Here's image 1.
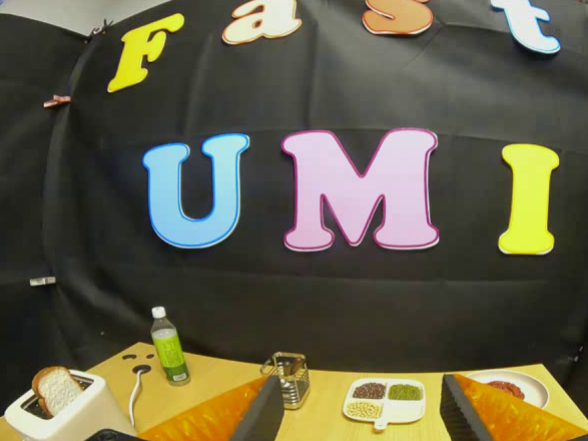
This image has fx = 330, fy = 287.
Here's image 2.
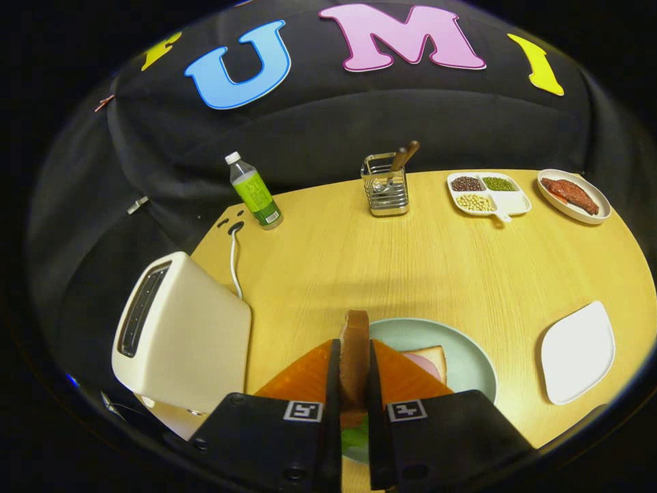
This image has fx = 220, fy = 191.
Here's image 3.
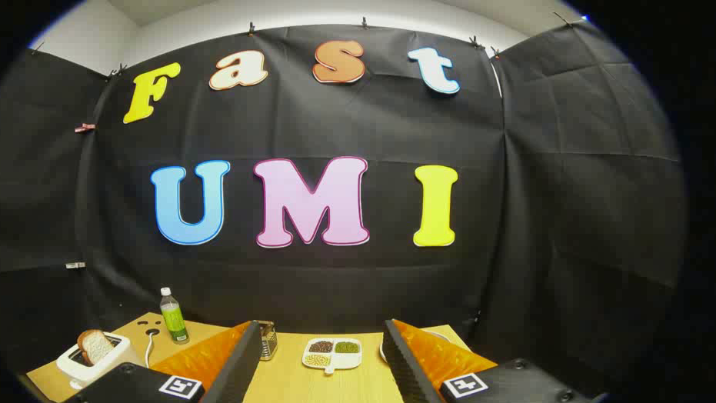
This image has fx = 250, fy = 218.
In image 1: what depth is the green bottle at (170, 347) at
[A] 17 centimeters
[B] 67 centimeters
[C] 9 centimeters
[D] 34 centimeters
B
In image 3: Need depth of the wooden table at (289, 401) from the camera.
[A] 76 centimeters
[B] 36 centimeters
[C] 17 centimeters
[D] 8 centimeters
B
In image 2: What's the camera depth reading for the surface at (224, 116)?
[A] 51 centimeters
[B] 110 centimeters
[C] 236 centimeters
A
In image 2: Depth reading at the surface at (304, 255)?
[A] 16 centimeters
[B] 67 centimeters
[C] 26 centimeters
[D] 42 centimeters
D
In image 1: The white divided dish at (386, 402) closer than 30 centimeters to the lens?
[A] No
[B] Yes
A
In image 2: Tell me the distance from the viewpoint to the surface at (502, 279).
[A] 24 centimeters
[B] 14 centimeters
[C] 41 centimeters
A
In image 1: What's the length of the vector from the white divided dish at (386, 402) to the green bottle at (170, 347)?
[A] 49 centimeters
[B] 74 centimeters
A
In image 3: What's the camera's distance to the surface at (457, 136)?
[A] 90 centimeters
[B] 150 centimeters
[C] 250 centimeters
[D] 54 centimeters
A
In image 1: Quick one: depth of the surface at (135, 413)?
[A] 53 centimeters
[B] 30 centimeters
A
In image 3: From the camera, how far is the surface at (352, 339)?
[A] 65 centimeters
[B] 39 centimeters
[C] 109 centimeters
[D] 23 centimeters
A
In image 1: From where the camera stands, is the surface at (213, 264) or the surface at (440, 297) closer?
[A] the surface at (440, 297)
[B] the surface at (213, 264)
A
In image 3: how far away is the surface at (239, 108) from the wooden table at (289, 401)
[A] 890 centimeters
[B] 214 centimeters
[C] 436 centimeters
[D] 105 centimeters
D
